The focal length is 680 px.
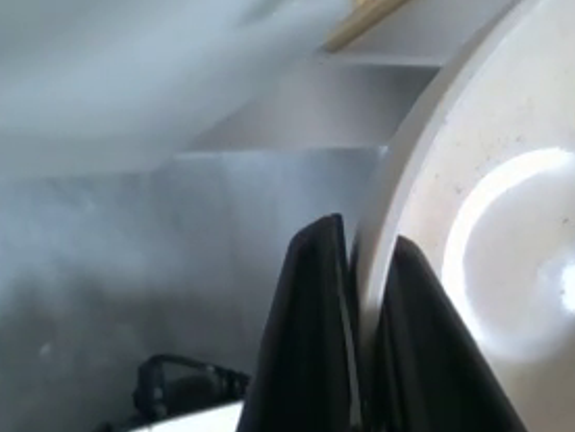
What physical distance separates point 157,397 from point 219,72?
1.105 feet

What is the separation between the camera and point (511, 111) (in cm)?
14.4

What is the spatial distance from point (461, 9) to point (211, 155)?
39.3cm

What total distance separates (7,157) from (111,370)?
1.128ft

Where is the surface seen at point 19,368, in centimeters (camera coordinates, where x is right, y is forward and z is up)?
(-29.7, 74.6, -16.9)

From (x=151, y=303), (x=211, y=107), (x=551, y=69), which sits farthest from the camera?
(x=151, y=303)

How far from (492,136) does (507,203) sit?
0.81 inches

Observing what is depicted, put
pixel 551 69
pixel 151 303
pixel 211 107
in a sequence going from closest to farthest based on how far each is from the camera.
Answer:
pixel 551 69, pixel 211 107, pixel 151 303

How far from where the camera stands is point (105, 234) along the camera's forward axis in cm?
79.1

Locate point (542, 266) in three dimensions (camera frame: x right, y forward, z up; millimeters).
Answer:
(63, 165, -12)

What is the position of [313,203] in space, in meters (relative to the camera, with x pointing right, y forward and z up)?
(0.035, 0.916, 0.015)

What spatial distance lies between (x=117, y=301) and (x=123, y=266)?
1.66 inches

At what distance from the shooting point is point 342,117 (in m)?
0.826

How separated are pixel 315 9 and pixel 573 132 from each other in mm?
192

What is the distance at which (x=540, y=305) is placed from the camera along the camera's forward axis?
0.543ft

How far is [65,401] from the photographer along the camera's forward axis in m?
0.766

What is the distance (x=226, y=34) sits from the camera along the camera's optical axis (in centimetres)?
33.6

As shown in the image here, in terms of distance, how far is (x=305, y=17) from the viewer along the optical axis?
331 mm

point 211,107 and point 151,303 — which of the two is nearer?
point 211,107

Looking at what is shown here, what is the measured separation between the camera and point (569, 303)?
167 millimetres

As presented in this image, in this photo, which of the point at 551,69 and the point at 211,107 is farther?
the point at 211,107

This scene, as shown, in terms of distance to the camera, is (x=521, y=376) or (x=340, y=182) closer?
(x=521, y=376)

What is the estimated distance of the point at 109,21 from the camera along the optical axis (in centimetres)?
29.5
